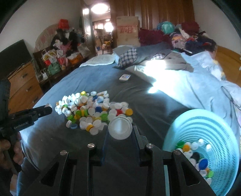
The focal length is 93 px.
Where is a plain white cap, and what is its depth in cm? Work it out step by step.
Location: (120, 128)
Opposite edges: (111, 136), (129, 120)
Size in the image = sqrt((129 - 111)**2 + (136 - 120)**2) = 24 px
Real size ~ 3.0 cm
Depth = focal length * real size / size in the image = 93 * 3.0 / 24 = 11.6 cm
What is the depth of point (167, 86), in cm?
51.1
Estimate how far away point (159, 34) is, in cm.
116.2
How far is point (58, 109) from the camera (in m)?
0.406
